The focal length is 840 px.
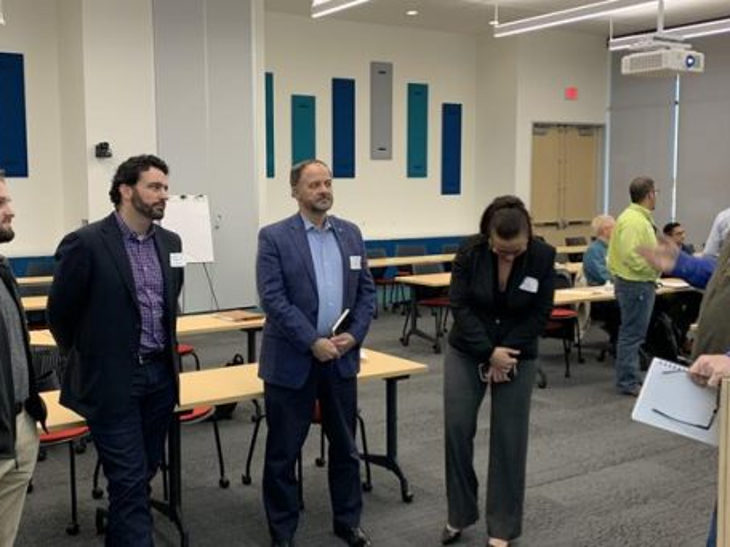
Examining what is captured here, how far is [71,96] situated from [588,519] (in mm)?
6339

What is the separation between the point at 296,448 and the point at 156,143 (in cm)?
555

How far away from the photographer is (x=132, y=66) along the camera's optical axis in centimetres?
779

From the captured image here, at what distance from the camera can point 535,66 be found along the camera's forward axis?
11086 mm

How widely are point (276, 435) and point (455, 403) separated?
69cm

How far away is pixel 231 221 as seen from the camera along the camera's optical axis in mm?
8430

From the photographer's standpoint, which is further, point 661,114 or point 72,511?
point 661,114

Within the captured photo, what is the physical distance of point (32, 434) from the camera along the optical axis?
2.63 m

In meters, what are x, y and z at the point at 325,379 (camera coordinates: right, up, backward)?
(-0.15, -0.40, -3.15)

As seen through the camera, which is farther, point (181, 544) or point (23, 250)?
point (23, 250)

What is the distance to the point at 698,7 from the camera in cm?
993

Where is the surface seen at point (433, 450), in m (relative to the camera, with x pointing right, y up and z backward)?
(0.37, -0.97, -4.63)

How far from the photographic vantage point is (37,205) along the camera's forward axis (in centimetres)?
821

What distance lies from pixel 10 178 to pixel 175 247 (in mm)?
5671

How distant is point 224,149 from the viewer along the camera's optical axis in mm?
8302

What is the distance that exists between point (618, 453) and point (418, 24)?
7249 millimetres

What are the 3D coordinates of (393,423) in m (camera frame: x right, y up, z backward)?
(0.13, -0.71, -3.98)

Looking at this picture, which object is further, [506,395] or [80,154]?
[80,154]

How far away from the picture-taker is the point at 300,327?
300 cm

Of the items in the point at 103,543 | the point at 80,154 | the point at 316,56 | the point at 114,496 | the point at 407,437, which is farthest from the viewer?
the point at 316,56

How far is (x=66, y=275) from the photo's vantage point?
9.19 feet

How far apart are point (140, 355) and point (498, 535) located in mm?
1523

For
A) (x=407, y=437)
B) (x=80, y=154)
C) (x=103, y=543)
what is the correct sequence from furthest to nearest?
(x=80, y=154)
(x=407, y=437)
(x=103, y=543)
